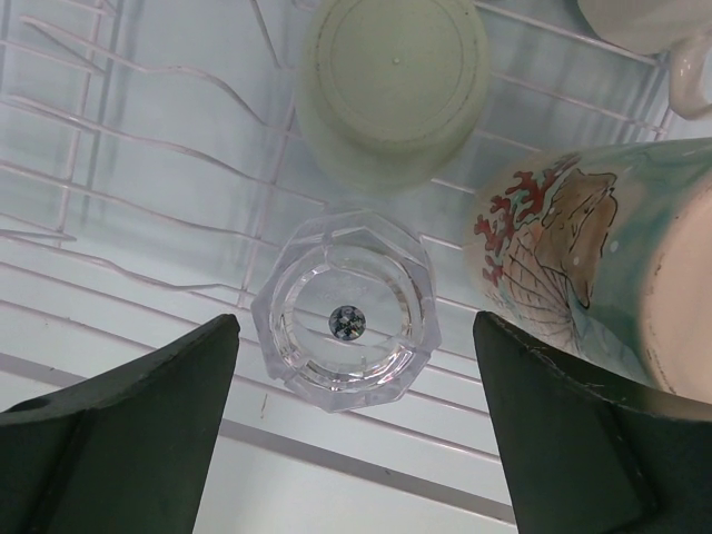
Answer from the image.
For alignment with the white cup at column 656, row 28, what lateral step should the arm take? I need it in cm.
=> Estimate: 13.6 centimeters right.
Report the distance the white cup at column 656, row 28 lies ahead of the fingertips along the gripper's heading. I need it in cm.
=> 12.6 centimeters.
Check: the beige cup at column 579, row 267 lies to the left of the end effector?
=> No
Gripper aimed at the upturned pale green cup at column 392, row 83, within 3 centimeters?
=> No
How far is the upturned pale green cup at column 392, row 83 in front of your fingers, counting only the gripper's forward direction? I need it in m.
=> Roughly 0.038 meters.
